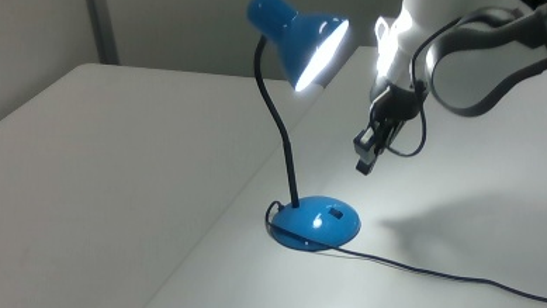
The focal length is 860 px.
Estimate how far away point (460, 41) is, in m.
0.958
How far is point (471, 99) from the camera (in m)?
0.975
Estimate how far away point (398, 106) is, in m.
1.142
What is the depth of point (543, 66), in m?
0.931
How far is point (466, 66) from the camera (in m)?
0.956
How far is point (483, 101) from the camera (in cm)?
97.8
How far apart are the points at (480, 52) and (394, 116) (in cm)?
22.3
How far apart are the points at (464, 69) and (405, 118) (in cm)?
20.9
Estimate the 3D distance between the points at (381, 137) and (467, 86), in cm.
24.9
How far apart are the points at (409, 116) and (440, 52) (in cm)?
19.3
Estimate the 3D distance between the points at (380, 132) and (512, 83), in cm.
25.7
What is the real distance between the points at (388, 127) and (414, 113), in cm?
4.4
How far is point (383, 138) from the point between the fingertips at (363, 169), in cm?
8.4
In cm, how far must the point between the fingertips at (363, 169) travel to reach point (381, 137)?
8.7
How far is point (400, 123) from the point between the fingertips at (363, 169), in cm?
10.3
